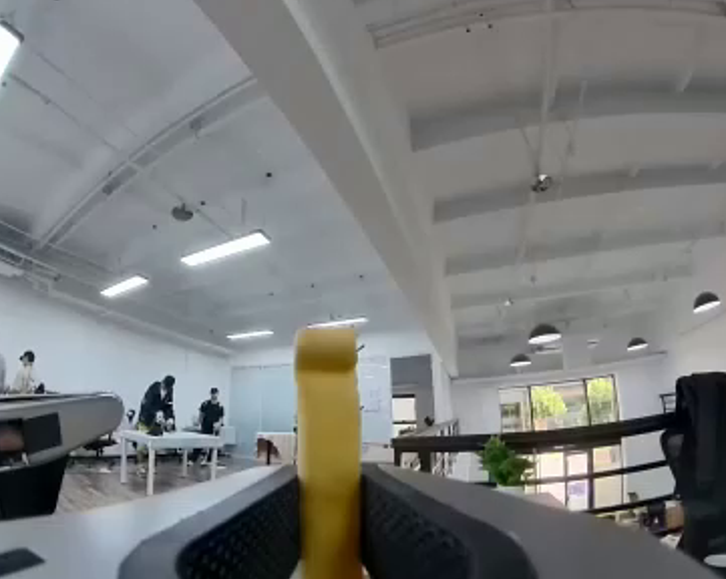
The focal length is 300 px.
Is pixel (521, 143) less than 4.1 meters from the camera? yes
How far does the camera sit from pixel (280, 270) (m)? 5.69
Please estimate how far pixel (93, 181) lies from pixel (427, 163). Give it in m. 3.99
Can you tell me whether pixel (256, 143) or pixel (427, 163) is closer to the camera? pixel (256, 143)
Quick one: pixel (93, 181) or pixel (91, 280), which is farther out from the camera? pixel (91, 280)
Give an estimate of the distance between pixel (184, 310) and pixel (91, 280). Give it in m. 2.24
